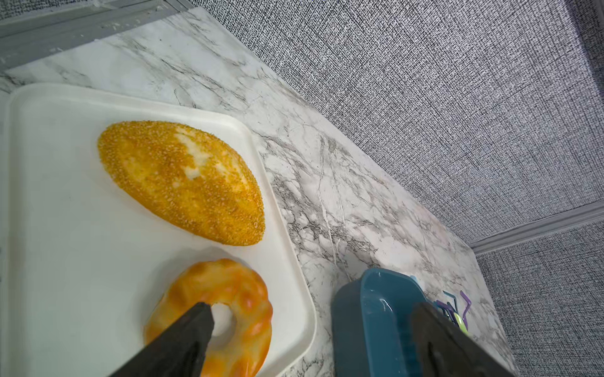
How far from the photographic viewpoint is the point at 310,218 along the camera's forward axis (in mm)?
340

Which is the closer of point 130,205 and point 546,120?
point 130,205

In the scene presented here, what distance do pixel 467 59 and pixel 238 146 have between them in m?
0.51

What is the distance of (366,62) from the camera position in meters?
0.48

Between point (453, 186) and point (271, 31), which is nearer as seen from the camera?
point (271, 31)

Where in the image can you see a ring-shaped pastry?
(239, 293)

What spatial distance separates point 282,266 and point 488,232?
85.9 cm

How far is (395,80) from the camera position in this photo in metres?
0.49

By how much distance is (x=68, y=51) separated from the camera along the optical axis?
0.23 meters

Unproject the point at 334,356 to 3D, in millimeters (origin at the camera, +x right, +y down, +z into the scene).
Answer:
(32, 187, 257)

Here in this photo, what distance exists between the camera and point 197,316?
8.8 centimetres

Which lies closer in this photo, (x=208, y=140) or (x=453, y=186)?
(x=208, y=140)

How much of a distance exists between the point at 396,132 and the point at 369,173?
13.4 centimetres

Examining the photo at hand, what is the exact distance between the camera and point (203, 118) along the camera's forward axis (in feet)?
0.95

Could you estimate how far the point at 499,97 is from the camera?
0.49 m

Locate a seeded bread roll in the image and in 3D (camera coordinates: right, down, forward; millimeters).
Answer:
(183, 183), at (-112, -7, 188)

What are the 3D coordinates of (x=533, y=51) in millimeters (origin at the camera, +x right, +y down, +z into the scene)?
(460, -271, 433)

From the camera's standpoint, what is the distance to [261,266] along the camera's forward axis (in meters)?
0.25

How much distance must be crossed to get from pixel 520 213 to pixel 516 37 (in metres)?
0.54
